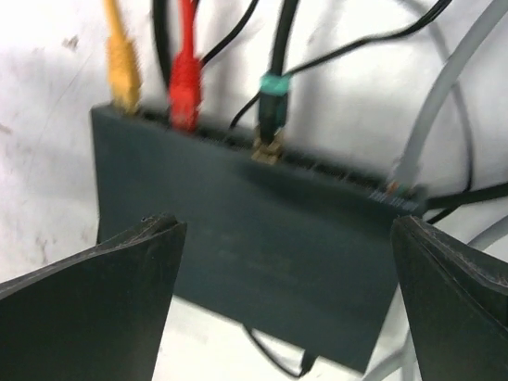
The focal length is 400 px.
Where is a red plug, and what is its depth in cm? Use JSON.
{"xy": [185, 69], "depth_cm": 17.5}
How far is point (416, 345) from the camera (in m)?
0.121
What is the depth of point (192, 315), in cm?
26.5
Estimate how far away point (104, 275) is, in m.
0.088
